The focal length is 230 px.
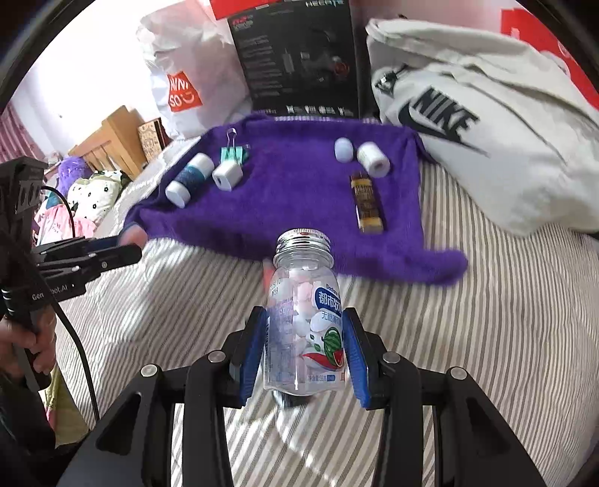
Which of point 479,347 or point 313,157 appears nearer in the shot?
point 479,347

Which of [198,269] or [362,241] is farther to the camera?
[198,269]

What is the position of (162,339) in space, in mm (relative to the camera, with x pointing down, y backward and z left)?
(83, -185, 140)

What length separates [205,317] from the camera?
0.194 meters

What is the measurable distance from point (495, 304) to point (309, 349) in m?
0.182

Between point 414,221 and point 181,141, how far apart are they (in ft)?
1.695

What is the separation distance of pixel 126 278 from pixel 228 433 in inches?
9.18

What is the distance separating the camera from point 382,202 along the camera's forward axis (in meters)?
0.226

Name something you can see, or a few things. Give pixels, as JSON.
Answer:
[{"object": "clear candy bottle", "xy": [305, 318]}]

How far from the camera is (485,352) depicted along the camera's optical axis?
133 mm

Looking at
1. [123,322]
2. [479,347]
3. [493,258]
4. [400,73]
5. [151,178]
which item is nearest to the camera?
[479,347]

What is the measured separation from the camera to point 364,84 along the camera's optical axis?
0.950ft

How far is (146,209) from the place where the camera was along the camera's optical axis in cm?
24.8

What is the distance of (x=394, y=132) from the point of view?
248mm

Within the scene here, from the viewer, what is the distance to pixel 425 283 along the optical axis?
17.5 cm

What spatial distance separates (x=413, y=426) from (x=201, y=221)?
222 mm

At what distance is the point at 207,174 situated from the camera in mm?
290

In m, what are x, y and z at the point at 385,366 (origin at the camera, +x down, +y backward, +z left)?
(0.040, -0.072, -0.029)
